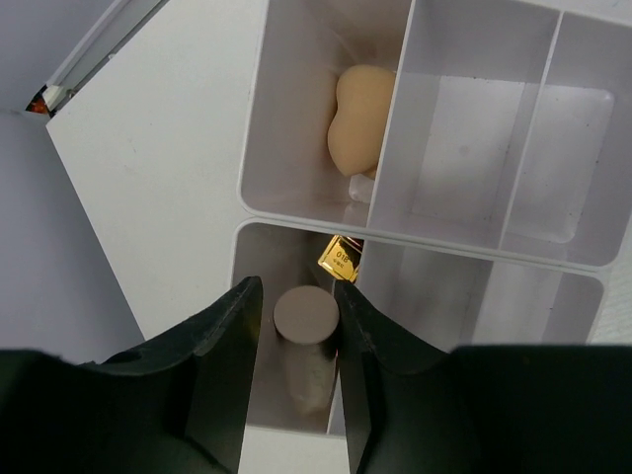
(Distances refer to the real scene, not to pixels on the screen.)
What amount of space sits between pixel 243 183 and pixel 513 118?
0.172 m

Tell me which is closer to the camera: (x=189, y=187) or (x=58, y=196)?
(x=189, y=187)

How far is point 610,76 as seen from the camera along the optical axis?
0.189 m

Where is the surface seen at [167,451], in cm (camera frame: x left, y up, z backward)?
(2.4, -3.5, -6.3)

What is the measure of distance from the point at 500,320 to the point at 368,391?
0.205m

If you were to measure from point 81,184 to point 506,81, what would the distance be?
1.236 feet

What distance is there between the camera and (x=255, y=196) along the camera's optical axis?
0.155m

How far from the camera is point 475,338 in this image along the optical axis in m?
0.249

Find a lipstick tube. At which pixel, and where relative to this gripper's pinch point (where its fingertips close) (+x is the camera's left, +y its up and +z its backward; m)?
[301,318], offset (-0.002, -0.007, 0.028)

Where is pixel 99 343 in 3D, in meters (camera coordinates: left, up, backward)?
(0.204, -0.096, -0.367)

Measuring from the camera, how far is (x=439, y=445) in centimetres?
4.3

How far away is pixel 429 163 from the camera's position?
0.809 feet

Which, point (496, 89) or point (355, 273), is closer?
point (355, 273)

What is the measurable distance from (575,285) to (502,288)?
0.137 ft

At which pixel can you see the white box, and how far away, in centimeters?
(390, 148), 15.2 centimeters

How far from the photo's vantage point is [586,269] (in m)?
0.158

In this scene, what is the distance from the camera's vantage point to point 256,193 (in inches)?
6.12

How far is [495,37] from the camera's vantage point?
0.551 ft

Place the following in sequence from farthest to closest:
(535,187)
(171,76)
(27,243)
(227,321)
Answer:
(27,243) → (171,76) → (535,187) → (227,321)
